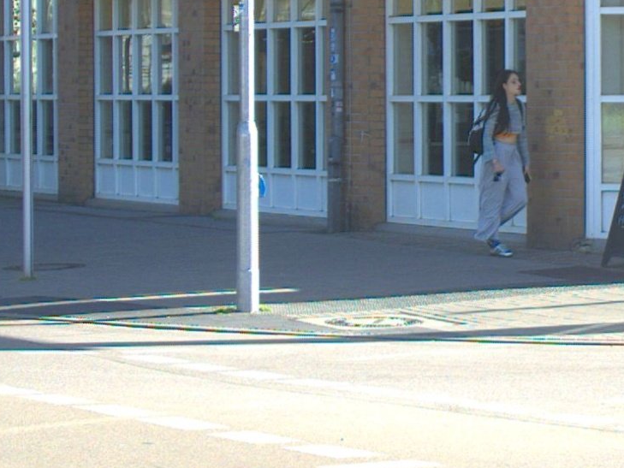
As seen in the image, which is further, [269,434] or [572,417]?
[572,417]

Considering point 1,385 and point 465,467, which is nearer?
point 465,467

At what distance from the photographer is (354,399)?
1598 centimetres

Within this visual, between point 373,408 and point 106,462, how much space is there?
8.88 feet

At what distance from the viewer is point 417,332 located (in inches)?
824

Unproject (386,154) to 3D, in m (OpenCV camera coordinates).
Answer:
(0.76, -0.80, 29.81)

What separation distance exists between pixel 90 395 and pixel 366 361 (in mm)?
2809

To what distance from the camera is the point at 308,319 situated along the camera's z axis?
21872 millimetres

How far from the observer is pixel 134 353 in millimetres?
19380

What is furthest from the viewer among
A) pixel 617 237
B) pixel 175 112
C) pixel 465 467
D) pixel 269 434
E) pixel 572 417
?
pixel 175 112

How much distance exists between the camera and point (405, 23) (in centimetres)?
2978

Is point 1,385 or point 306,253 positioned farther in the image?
point 306,253

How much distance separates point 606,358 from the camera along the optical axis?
19.1 m

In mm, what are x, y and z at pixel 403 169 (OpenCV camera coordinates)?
(931, -649, 29865)

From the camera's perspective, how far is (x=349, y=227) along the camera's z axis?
30.7 meters

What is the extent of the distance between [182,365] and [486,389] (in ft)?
8.74

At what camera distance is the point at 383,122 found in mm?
29814

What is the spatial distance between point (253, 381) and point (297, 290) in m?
6.74

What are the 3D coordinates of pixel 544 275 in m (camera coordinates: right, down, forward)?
(1.96, 0.35, 24.63)

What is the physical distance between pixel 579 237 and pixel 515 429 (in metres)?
12.5

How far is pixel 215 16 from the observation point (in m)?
33.6

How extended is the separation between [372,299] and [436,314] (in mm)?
1211

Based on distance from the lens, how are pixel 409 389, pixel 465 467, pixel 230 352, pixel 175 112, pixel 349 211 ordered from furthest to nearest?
pixel 175 112
pixel 349 211
pixel 230 352
pixel 409 389
pixel 465 467
